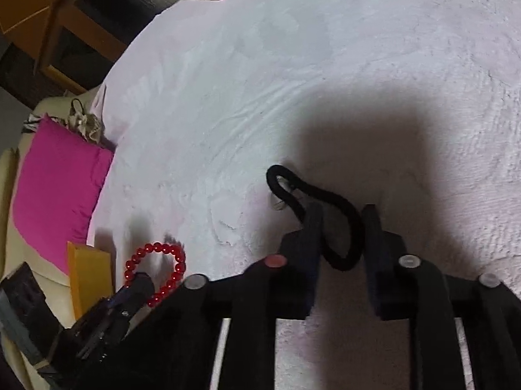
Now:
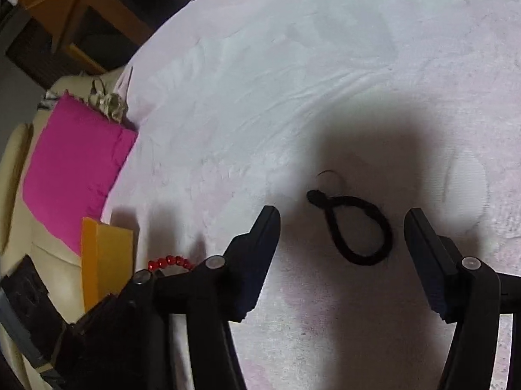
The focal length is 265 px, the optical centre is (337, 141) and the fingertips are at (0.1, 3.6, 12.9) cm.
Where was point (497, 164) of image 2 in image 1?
[444, 189]
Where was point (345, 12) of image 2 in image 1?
[289, 17]
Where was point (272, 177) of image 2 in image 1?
[212, 204]
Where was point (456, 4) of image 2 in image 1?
out of view
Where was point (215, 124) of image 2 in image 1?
[172, 143]
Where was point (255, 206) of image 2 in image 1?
[201, 233]
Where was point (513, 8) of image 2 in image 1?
out of view
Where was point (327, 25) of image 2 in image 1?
[271, 34]
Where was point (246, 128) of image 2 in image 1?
[193, 151]
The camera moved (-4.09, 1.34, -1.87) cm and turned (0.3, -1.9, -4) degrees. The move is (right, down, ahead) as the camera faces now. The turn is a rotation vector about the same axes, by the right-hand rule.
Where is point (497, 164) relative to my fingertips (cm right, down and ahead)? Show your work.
Same point in image 1: (444, 189)
Lens distortion: too large to triangulate
Estimated depth: about 13.4 cm
Right of the camera: about 9.3 cm
Down from the camera: about 1.4 cm
From the fingertips = (right, down, depth) - fingertips = (9.3, 1.4, 13.4) - (0.1, 3.6, 12.9) = (9.2, -2.2, 0.5) cm
Would closing now pinch that exact spot? no
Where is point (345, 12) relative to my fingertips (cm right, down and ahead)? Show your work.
Same point in image 1: (289, 17)
Lens distortion: too large to triangulate
Estimated depth: about 27.0 cm
Right of the camera: about 0.9 cm
Down from the camera: about -14.4 cm
From the fingertips = (right, down, depth) - fingertips = (0.9, -14.4, 27.0) - (0.1, 3.6, 12.9) = (0.8, -18.0, 14.1) cm
Would closing now pinch that exact spot? no
